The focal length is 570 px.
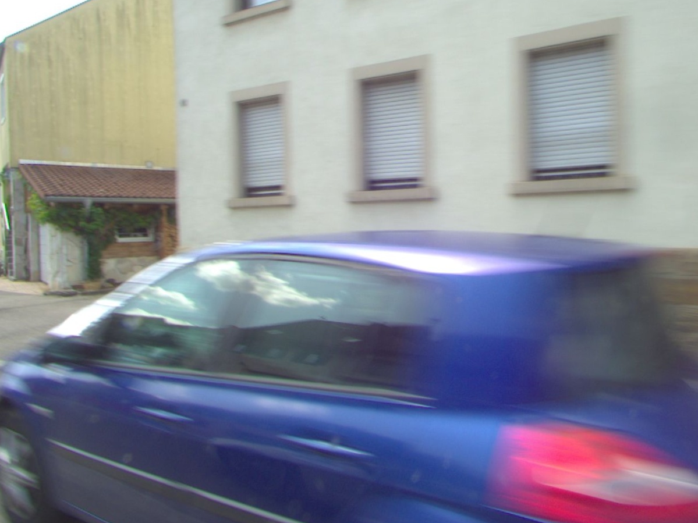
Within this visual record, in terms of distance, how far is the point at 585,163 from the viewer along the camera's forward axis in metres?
6.42

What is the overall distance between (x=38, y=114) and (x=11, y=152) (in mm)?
1309

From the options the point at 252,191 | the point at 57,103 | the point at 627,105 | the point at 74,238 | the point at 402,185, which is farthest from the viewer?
the point at 57,103

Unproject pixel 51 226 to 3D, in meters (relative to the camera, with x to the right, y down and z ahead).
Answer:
(-7.02, -0.83, 14.64)

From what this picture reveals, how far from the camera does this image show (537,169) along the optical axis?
6.80 metres

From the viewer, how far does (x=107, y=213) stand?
14.5 m

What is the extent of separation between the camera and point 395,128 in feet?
26.3

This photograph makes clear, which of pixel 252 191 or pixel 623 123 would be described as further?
pixel 252 191

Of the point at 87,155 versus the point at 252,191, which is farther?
the point at 87,155

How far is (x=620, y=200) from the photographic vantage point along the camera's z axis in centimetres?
608

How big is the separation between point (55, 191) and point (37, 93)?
244 inches

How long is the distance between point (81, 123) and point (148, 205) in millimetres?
5635

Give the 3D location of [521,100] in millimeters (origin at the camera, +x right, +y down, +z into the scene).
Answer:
(2099, -1881, 6667)

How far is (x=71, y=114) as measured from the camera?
18.9m

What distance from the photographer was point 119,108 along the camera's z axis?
769 inches

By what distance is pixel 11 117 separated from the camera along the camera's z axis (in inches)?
713

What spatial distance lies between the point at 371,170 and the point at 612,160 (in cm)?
340

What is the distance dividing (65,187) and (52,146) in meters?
4.99

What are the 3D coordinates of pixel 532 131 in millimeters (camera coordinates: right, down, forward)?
(2273, -1537, 6777)

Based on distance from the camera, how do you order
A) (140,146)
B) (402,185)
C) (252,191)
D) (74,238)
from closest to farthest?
(402,185), (252,191), (74,238), (140,146)

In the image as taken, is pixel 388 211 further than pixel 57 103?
No

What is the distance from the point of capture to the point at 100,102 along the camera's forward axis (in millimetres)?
19266

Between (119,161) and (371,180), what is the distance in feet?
45.5
